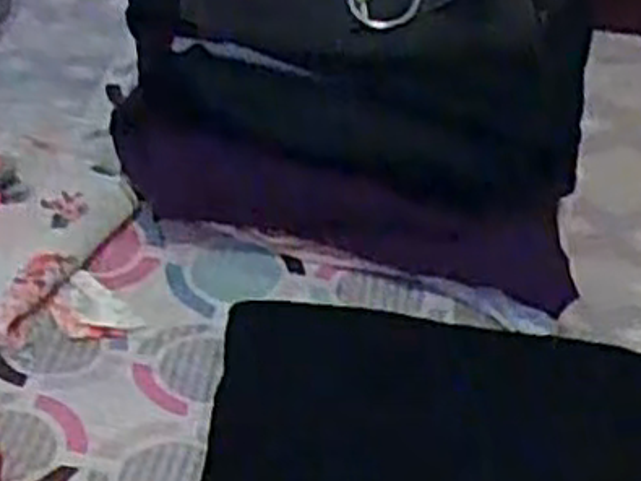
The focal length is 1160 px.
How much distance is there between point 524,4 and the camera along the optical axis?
0.78 metres

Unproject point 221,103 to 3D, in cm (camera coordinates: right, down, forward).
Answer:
(-7.3, -10.1, 85.2)

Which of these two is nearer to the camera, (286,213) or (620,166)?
(286,213)

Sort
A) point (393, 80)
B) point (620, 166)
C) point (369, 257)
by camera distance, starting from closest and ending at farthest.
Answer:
point (393, 80) < point (369, 257) < point (620, 166)

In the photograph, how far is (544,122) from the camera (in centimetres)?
84.4

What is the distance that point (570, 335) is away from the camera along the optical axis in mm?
860

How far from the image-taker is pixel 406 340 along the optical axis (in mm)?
825

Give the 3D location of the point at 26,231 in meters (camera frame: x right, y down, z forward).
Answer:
(-0.219, -0.007, 0.847)

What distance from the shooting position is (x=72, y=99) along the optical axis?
1.02 m

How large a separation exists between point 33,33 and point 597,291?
587mm

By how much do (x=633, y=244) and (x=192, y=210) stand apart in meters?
0.36

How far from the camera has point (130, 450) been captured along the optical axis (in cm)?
74.3

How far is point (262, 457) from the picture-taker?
74.0 cm

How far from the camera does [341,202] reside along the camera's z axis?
86.7 cm

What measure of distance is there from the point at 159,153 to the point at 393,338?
0.22 meters

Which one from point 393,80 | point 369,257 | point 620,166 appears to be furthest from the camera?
point 620,166

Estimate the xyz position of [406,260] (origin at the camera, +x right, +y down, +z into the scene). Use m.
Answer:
(0.064, 0.015, 0.879)

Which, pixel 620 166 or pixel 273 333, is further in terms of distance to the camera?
pixel 620 166

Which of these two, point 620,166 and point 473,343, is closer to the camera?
point 473,343

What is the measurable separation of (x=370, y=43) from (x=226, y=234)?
19.5cm

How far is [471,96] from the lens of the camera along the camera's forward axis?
81.7 centimetres

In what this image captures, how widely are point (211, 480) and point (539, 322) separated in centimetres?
27.2

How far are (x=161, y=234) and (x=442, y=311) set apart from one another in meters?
0.22
